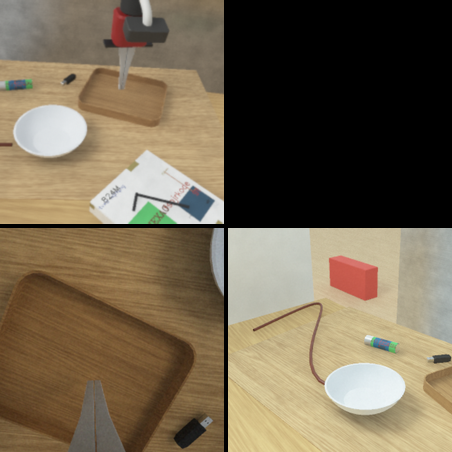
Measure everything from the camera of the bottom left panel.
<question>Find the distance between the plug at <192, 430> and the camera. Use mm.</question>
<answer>209 mm.</answer>
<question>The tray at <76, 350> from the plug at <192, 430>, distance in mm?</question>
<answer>149 mm.</answer>
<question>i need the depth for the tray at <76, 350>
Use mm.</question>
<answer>184 mm.</answer>
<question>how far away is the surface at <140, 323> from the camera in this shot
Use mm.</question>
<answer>186 mm.</answer>
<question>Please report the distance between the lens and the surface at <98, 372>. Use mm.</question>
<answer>192 mm.</answer>
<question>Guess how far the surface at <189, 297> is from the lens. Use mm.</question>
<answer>190 mm.</answer>
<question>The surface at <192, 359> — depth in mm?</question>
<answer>184 mm.</answer>
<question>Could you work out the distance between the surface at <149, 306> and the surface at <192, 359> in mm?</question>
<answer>65 mm.</answer>
